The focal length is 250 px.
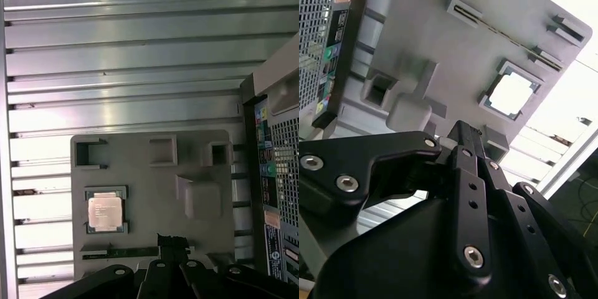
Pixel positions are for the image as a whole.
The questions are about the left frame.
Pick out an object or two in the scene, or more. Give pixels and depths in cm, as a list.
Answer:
- cpu (106, 209): 31.8 cm

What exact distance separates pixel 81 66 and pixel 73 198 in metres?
0.185

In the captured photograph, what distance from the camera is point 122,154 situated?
336 millimetres

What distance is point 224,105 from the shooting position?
1.135ft

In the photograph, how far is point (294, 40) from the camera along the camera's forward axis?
8.08 inches

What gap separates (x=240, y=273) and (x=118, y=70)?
0.306 m

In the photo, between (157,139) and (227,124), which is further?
(227,124)

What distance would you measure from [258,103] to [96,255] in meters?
0.283

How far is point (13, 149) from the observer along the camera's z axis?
344mm

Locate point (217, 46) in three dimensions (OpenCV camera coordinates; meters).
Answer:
(0.098, -0.147, 0.351)

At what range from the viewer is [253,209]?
1.061 ft

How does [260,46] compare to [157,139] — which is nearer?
[157,139]

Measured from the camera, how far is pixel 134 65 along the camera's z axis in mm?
350

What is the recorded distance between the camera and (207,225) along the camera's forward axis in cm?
33.1

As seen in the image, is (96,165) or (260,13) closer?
(96,165)

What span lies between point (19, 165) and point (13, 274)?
147 millimetres

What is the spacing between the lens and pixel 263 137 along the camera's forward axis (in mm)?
307

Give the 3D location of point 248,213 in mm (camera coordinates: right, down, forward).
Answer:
(137, 89, 336)
